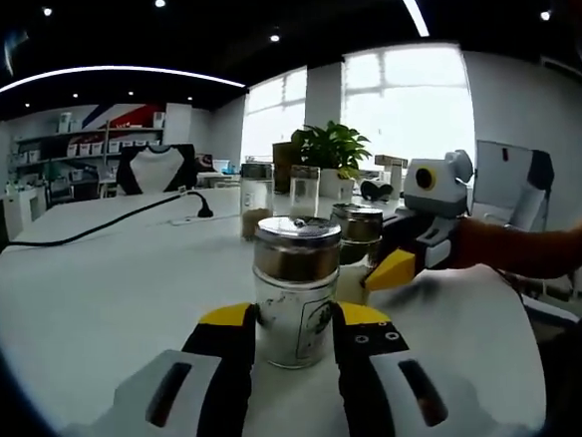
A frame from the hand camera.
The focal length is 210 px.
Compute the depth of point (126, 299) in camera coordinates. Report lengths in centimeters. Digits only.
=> 13.8
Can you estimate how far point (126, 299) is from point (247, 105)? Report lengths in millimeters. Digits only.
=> 4513
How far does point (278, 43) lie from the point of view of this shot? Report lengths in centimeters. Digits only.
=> 239.8
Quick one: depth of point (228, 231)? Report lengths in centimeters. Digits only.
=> 36.7
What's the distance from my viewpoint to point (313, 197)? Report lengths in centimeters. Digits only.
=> 38.1
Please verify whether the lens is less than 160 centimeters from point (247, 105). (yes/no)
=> No.
